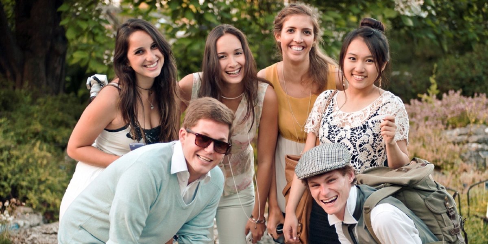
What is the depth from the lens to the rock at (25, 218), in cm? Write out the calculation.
Edge pixels: (12, 222), (43, 222)
Real size parallel to the image plane ~ 33.4 cm
Apparent size = 43 - 12 = 31 px
Focal length ~ 510 px
Distance = focal length * real size / apparent size = 510 * 33.4 / 31 = 549.5 cm
